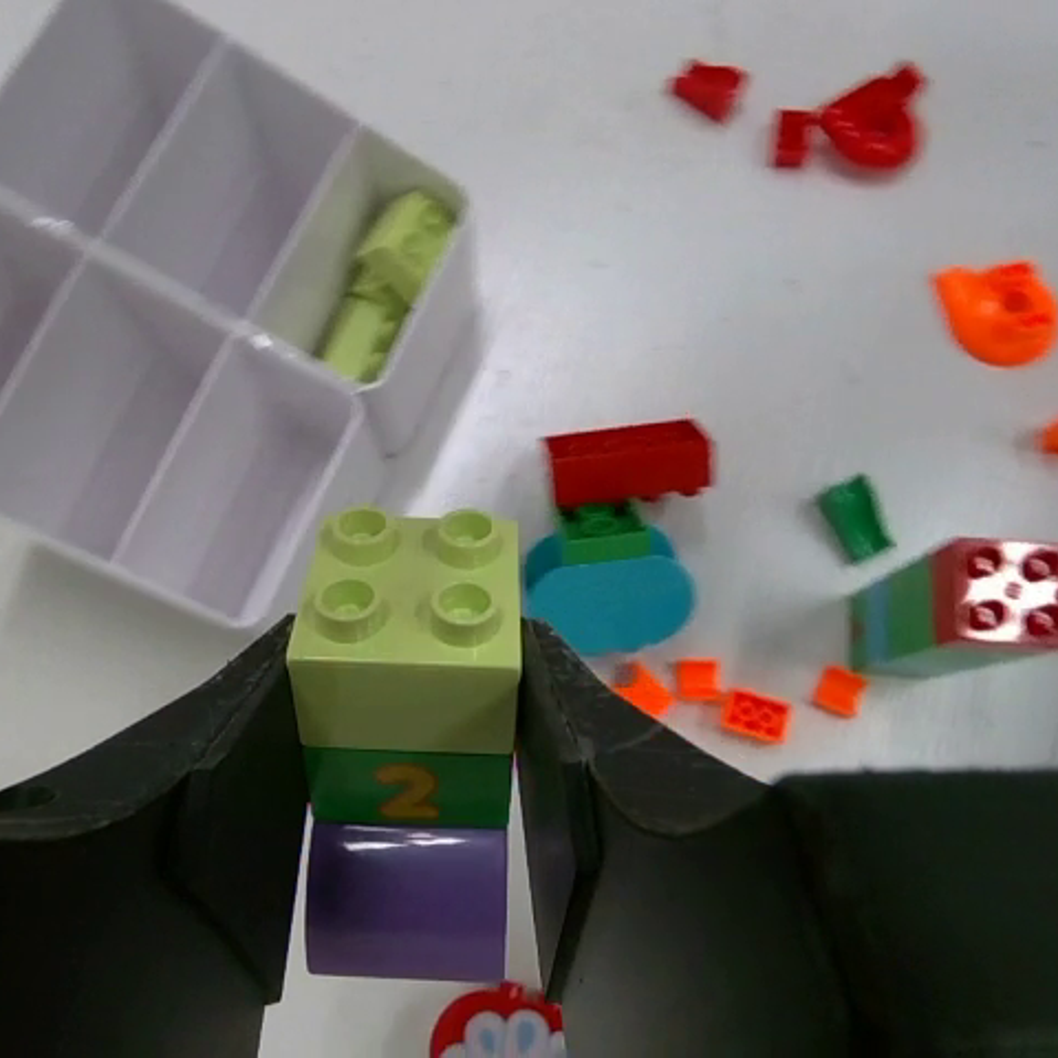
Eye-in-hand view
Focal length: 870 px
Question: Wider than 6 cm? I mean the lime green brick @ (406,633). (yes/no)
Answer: no

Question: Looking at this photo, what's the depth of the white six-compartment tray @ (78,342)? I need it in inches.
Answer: ~11.9 in

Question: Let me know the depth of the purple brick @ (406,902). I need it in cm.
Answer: ~13.2 cm

